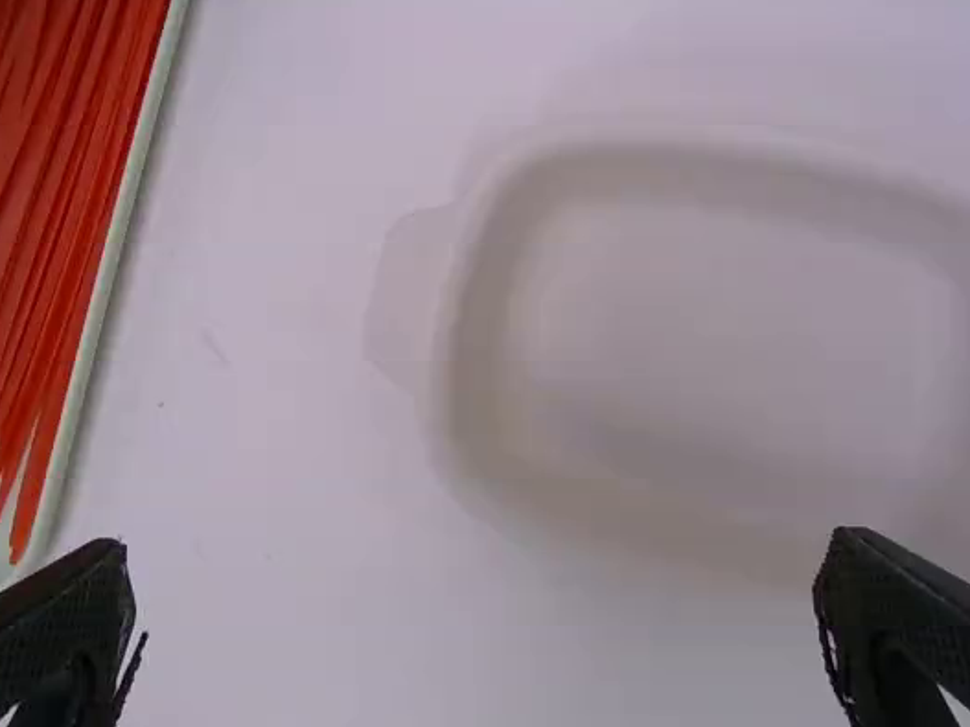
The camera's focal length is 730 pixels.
Is the white dish at pixel x=713, y=350 to the gripper's left or to its right? Tell me briefly. Right, no doubt.
What's the camera's distance to the white dish at pixel x=713, y=350? Tell me briefly. 26 cm.
